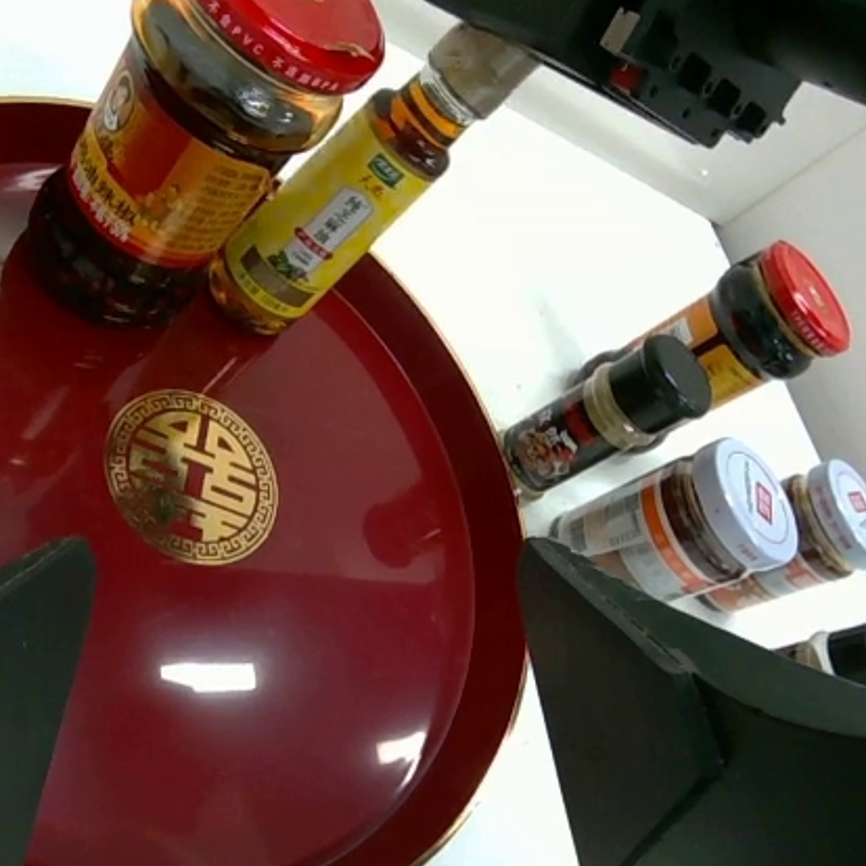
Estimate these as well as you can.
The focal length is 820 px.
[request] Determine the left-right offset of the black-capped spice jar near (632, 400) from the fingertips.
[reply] Looks like 13.5 cm to the right.
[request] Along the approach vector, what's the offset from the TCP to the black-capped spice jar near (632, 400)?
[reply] 16.0 cm or so.
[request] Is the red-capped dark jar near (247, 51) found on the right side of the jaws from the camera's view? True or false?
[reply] false
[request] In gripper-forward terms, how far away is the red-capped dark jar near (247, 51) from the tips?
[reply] Approx. 13.0 cm.
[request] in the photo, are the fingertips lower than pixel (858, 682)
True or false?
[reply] False.
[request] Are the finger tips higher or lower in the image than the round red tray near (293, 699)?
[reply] In the image, the finger tips appear higher than the round red tray near (293, 699).
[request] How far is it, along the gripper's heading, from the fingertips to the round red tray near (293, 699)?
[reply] 3.5 cm or so.
